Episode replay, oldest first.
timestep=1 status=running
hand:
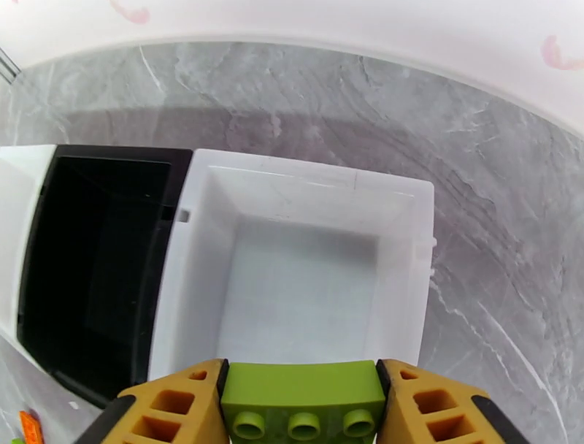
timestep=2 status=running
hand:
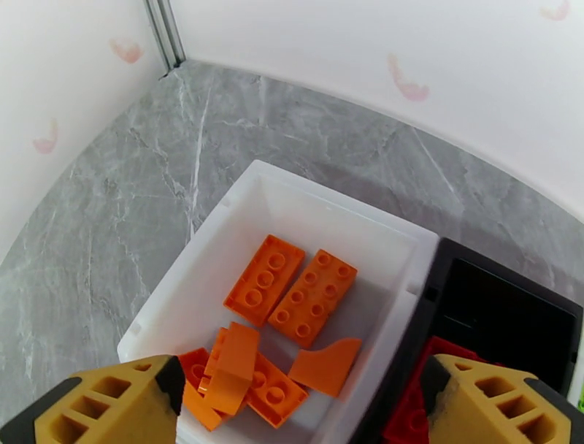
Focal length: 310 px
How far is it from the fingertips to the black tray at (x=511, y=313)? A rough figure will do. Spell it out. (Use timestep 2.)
Fourteen centimetres.

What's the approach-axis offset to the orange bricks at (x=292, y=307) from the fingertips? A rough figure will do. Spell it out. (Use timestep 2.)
Nine centimetres.

